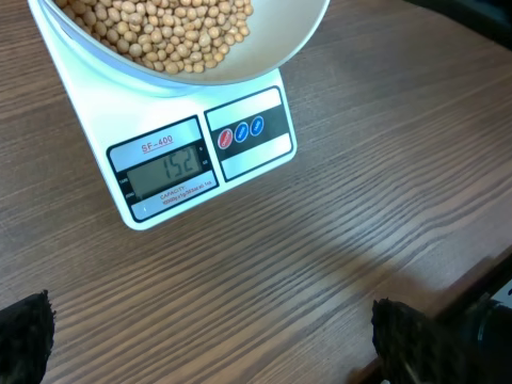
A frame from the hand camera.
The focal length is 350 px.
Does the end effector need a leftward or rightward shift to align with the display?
left
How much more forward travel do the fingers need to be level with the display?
about 5.9in
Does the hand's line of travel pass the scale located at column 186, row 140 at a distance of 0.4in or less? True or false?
false
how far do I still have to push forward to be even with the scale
about 6.5in
